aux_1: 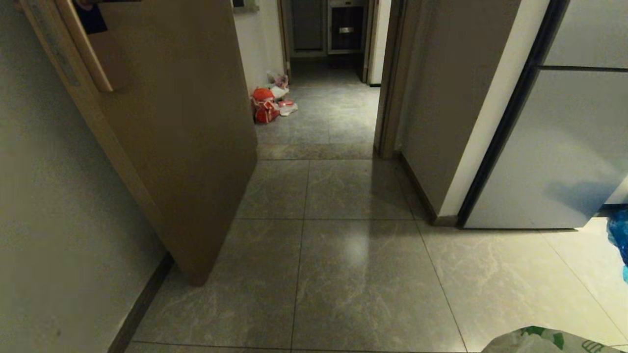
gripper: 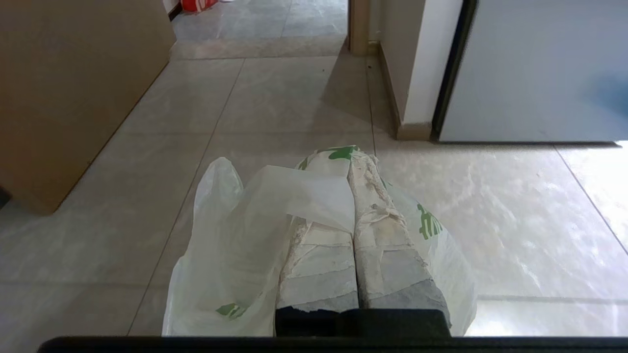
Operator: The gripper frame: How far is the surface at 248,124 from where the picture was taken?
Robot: About 1256 millimetres.
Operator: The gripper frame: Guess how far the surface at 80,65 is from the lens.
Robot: Estimated at 1093 millimetres.
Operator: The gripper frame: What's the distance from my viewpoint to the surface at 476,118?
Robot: Its depth is about 1022 millimetres.
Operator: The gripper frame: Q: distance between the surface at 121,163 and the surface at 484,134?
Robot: About 1267 millimetres, straight-line.
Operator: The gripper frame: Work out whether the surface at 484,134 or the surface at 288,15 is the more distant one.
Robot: The surface at 288,15.
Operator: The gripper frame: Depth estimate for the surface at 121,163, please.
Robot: 1138 millimetres from the camera.
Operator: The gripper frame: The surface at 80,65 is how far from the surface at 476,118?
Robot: Approximately 1346 millimetres.
